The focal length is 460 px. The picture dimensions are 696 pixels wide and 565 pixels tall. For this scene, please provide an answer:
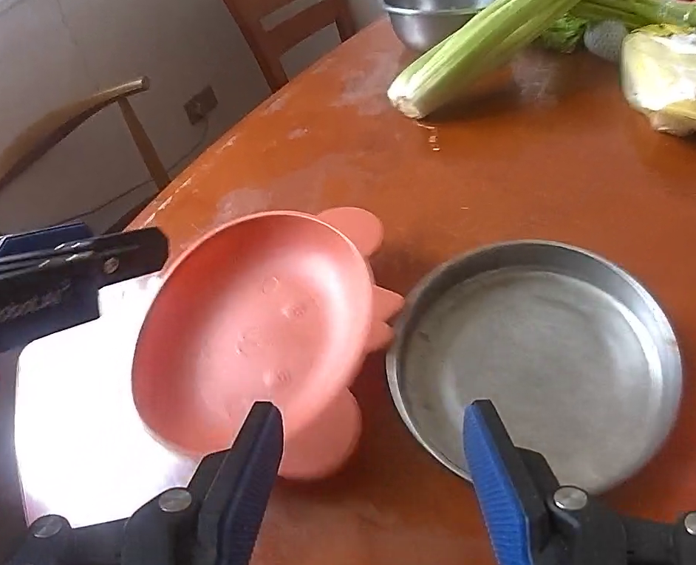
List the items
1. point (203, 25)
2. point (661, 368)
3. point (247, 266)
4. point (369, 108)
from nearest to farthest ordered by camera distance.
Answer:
1. point (661, 368)
2. point (247, 266)
3. point (369, 108)
4. point (203, 25)

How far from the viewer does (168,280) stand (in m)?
0.263

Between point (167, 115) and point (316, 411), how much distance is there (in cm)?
113.6

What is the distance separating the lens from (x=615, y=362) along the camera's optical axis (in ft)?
0.650

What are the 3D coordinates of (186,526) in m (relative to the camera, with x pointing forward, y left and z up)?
(0.072, 0.031, -0.045)

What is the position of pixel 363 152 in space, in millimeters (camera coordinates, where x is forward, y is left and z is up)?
(358, -12, 105)

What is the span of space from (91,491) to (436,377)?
0.666 feet

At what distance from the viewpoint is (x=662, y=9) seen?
0.352 meters

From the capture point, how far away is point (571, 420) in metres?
0.186

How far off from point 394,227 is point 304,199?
0.077 metres

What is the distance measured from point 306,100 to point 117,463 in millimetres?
377

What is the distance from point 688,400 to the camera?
175mm

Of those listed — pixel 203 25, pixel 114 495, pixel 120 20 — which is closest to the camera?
pixel 114 495

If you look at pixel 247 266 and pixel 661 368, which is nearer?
pixel 661 368

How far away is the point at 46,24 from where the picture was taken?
69.8cm

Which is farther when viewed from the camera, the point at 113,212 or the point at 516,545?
the point at 113,212

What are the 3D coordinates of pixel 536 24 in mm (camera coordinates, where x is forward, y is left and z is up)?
(353, -174, 247)

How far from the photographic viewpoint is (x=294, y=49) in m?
1.183

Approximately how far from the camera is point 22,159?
0.717 meters

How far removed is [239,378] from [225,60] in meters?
1.233

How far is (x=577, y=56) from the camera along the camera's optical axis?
427 mm

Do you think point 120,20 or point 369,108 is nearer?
point 369,108

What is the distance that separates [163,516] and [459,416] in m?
0.155
